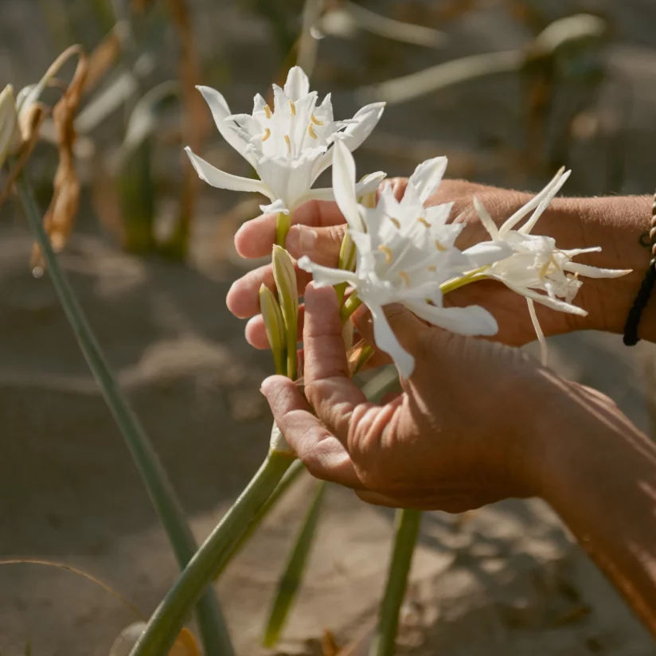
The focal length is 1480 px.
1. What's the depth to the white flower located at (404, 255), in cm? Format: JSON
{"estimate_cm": 54}
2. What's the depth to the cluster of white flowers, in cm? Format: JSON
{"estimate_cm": 54}
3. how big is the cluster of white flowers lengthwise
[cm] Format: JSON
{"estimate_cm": 17}
